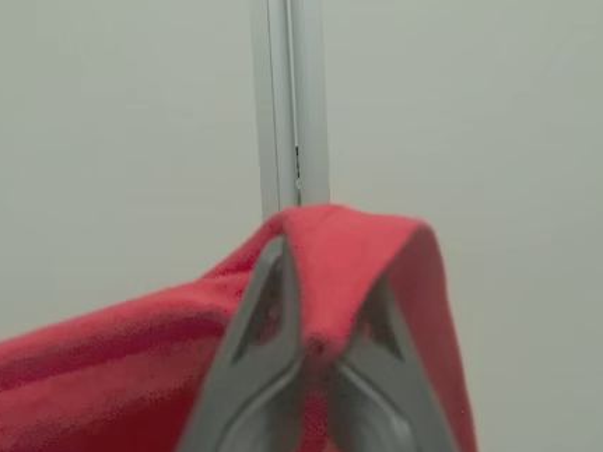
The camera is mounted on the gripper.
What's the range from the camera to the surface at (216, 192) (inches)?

approximately 27.7 inches

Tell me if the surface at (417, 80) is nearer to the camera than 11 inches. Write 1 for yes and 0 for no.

0

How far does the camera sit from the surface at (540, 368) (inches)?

approximately 25.5 inches

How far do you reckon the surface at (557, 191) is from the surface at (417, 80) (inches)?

approximately 6.5 inches

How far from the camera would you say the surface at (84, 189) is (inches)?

approximately 28.8 inches

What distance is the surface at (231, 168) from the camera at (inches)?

approximately 27.4 inches

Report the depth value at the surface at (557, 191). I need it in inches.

approximately 24.8 inches

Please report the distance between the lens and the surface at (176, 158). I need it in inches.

approximately 27.9 inches

